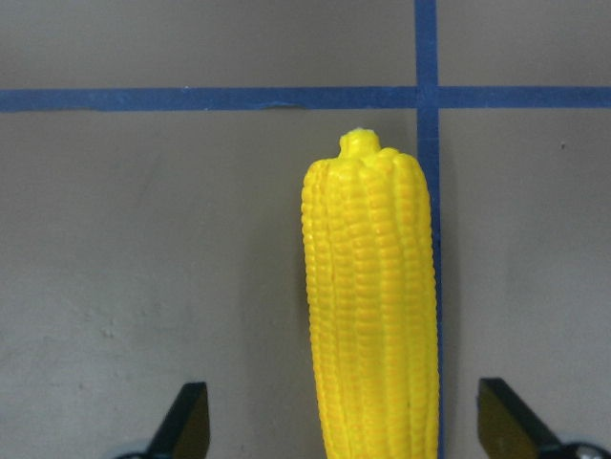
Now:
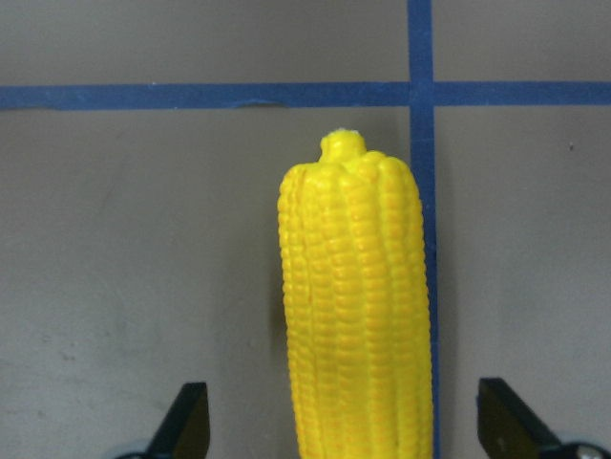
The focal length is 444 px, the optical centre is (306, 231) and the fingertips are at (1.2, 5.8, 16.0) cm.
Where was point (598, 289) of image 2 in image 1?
[587, 274]
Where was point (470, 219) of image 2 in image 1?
[471, 210]
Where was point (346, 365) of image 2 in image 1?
[365, 335]
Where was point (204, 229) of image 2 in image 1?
[232, 219]
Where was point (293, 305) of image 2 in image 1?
[316, 284]
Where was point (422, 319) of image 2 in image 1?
[430, 297]
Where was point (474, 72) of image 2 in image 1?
[474, 77]
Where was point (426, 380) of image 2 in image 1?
[433, 350]
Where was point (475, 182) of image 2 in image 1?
[476, 177]
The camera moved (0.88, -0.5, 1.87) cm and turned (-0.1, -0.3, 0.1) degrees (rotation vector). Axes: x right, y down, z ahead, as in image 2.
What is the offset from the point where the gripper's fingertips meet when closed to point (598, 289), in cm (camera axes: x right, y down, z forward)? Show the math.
Same point in image 1: (587, 274)
Lens distortion: small
Corrected for the turn = (587, 274) rotated by (0.1, 0.3, -0.1) degrees = (590, 273)
Shift in y = 273 - 289 = -16 px
Pixels from centre = 273 - 231 = 42 px
Depth = (focal length × move down - pixels from centre × move ahead) / shift = (444 × (-0.5) - 42 × 1.87) / (-16) = (-222 - 78.54) / (-16) = -300.54 / (-16) = 18.8 cm
Right of the camera = (x - centre x) × depth / focal length = (598 - 306) × 18.8 / 444 = 12.4 cm
Down from the camera = (y - centre y) × depth / focal length = (289 - 231) × 18.8 / 444 = 2.5 cm
Offset = (right, down, depth) - fingertips = (12.4, 2.5, 18.8) - (1.2, 5.8, 16.0) = (11.2, -3.3, 2.8) cm
Between the fingers? no
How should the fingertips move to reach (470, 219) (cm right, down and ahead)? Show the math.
Same point in image 1: (471, 210)
Lens distortion: small
Corrected for the turn = (471, 210) rotated by (0.1, 0.3, -0.1) degrees = (474, 209)
Shift in y = 209 - 219 = -10 px
Pixels from centre = 209 - 231 = -22 px
Depth = (focal length × move down - pixels from centre × move ahead) / shift = (444 × (-0.5) - (-22) × 1.87) / (-10) = (-222 - (-41.14)) / (-10) = -180.86 / (-10) = 18.1 cm
Right of the camera = (x - centre x) × depth / focal length = (470 - 306) × 18.1 / 444 = 6.7 cm
Down from the camera = (y - centre y) × depth / focal length = (219 - 231) × 18.1 / 444 = -0.5 cm
Offset = (right, down, depth) - fingertips = (6.7, -0.5, 18.1) - (1.2, 5.8, 16.0) = (5.5, -6.3, 2.1) cm
Between the fingers? no
